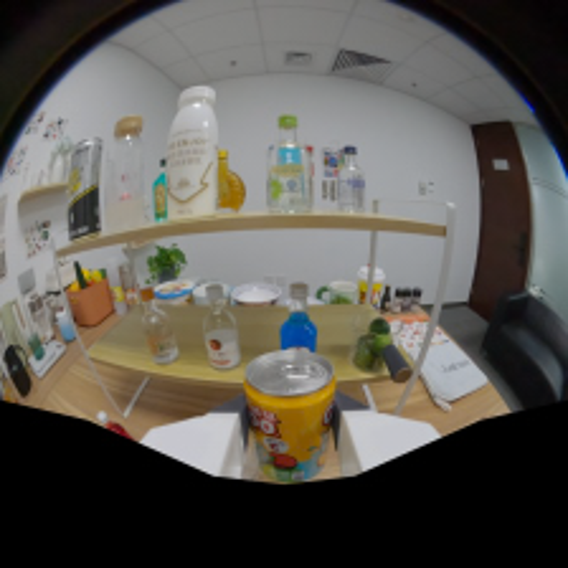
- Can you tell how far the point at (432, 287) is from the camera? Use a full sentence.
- The camera sees the point at (432, 287) at a depth of 7.1 feet.
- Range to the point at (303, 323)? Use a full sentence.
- The picture puts the point at (303, 323) at a depth of 0.7 feet.
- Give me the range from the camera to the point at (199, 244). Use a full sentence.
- The distance from the camera to the point at (199, 244) is 6.5 feet.
